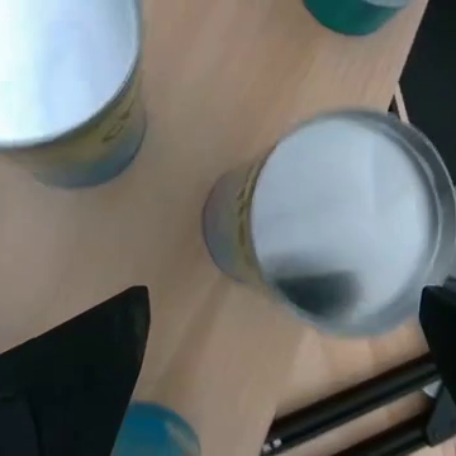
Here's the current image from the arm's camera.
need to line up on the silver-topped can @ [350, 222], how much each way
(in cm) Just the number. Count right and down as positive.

[2, -1]

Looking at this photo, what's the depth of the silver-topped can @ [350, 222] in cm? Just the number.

13

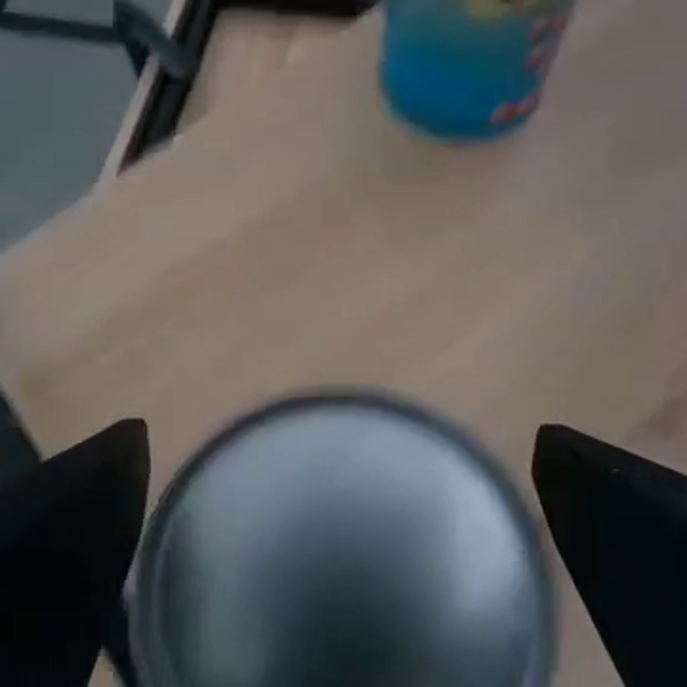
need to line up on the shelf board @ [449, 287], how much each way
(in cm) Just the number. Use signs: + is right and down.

[4, 0]

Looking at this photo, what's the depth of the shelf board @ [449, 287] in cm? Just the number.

21

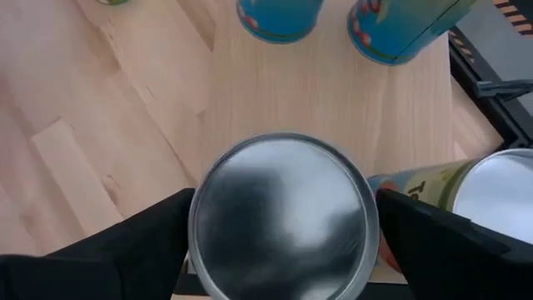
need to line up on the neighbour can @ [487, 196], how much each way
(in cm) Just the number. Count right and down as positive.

[7, 0]

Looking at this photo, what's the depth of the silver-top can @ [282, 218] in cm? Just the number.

9

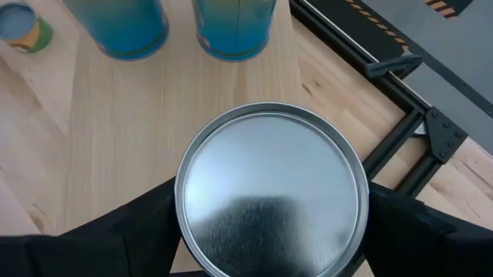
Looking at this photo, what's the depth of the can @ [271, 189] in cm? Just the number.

9

